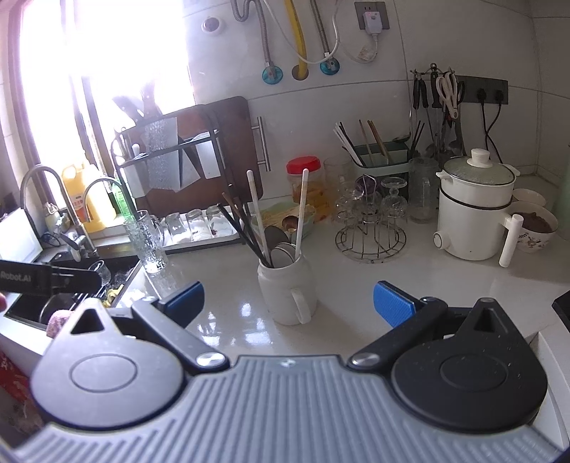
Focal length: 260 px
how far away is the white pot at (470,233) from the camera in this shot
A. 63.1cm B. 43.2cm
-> B
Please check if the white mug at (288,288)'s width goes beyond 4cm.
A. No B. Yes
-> B
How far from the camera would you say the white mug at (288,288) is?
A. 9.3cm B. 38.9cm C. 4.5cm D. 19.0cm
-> B
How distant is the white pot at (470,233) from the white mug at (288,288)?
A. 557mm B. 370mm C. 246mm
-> B
